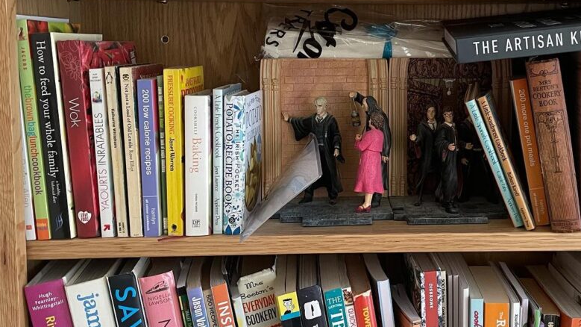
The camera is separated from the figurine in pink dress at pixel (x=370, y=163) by 112.3 cm.
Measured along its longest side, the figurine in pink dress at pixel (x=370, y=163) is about 11.0 cm.
